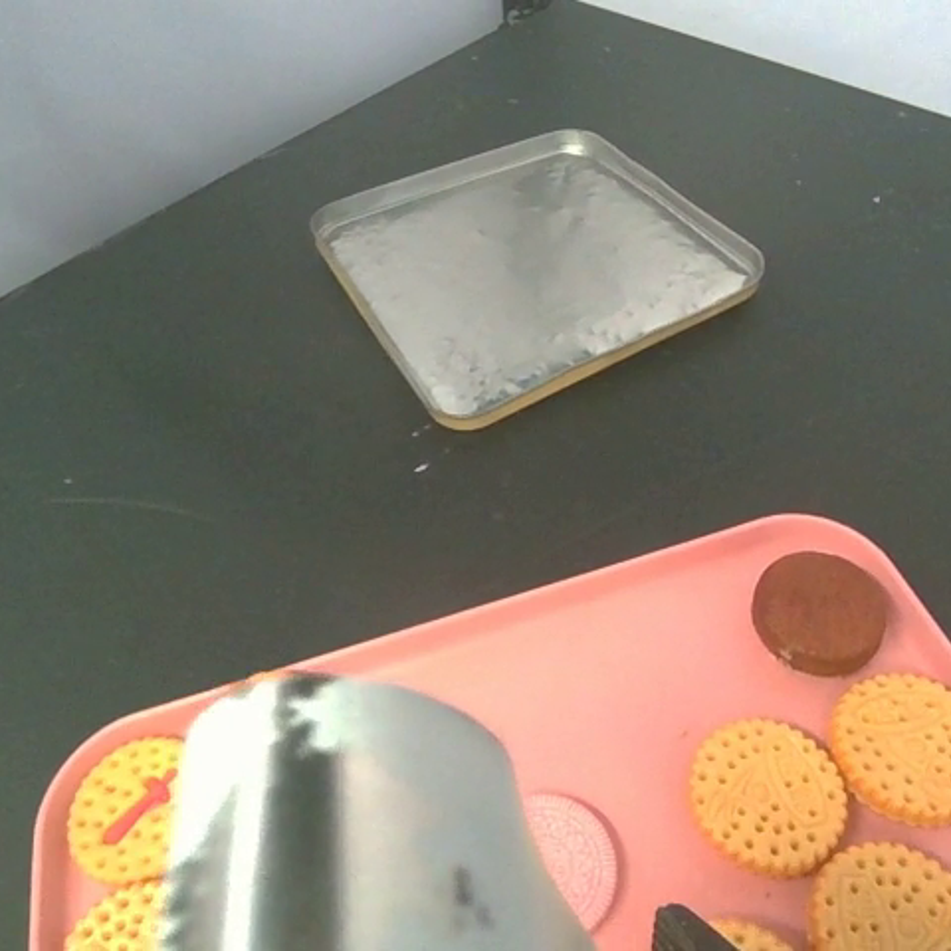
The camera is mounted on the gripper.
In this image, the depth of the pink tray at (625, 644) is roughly 12.1 inches.
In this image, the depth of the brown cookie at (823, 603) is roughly 11.6 inches.
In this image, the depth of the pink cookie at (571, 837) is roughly 10.4 inches.
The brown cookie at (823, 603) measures 1.7 inches across.
